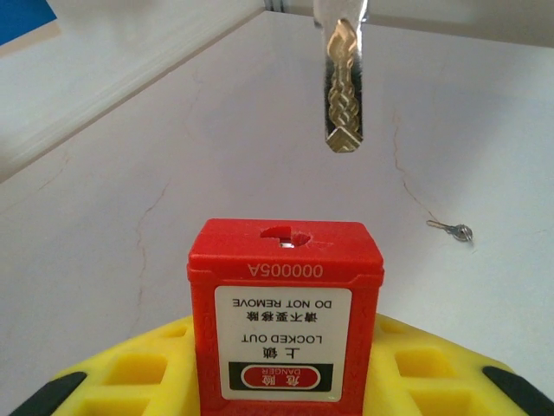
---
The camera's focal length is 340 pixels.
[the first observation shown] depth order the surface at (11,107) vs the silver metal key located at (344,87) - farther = The surface at (11,107)
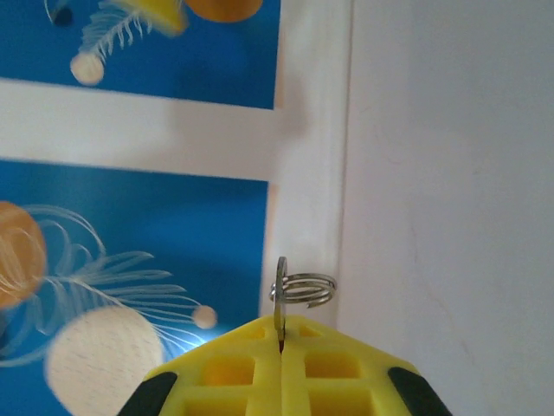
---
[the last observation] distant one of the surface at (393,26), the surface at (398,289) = The surface at (393,26)
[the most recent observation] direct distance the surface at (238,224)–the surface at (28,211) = 0.324 metres
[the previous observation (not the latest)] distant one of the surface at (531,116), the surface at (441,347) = The surface at (531,116)
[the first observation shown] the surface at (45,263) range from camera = 0.334 metres
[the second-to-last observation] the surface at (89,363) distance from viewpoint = 0.068 metres
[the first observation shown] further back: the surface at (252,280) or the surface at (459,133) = The surface at (459,133)
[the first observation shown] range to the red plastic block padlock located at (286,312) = 0.068 metres
